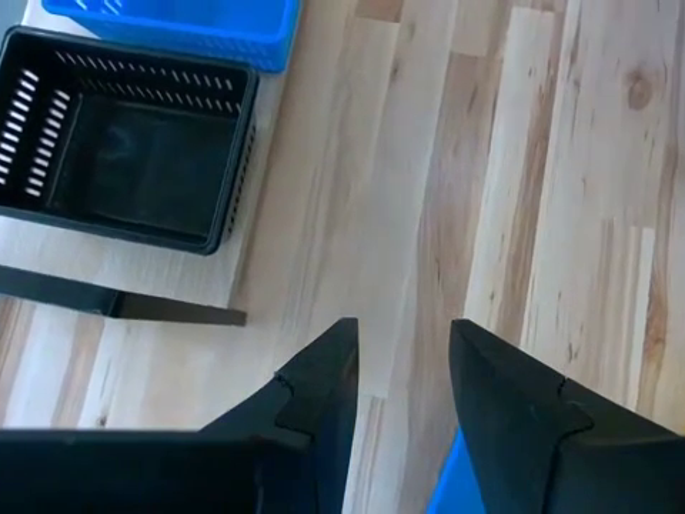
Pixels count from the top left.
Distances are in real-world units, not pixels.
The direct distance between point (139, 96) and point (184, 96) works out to 4.3 centimetres.
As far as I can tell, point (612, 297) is 33.2 centimetres from the camera.
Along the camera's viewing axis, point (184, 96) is 32.6 centimetres out.
